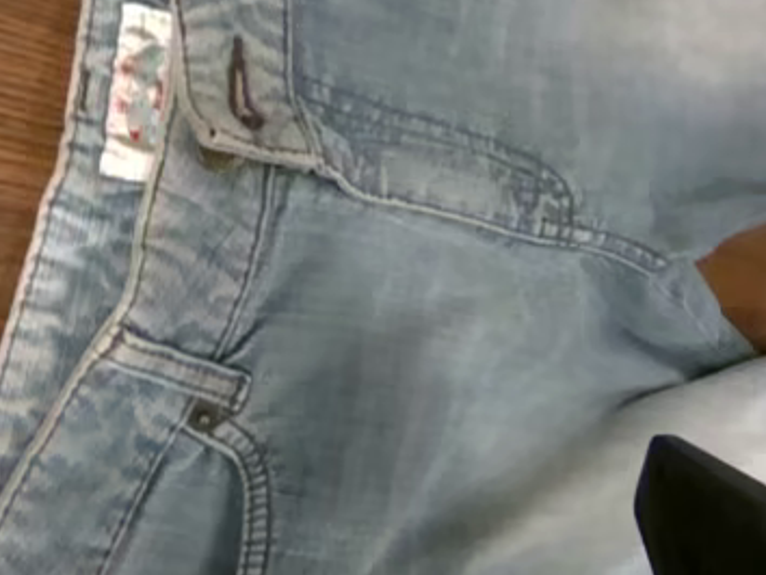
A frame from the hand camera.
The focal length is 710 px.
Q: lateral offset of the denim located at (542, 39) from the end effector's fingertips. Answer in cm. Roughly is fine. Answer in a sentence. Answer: With respect to the gripper tips, the lateral displacement of the denim located at (542, 39) is 10 centimetres right.
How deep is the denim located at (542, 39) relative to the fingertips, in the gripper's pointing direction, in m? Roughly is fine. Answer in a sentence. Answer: Looking down the gripper's axis, the fingertips are behind the denim located at (542, 39) by 0.23 metres.
